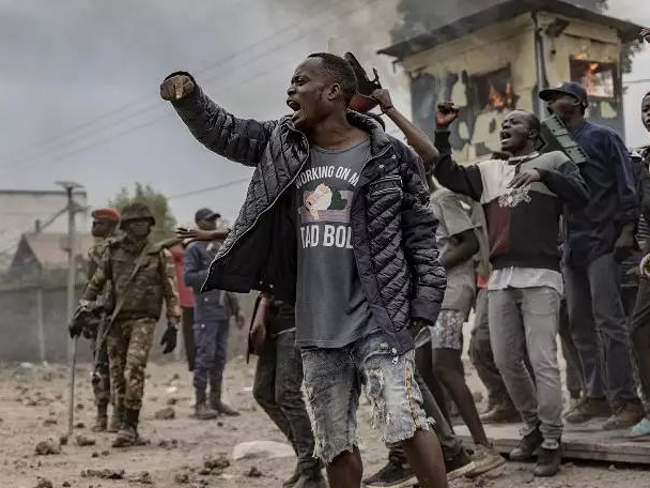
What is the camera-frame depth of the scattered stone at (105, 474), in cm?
677.3
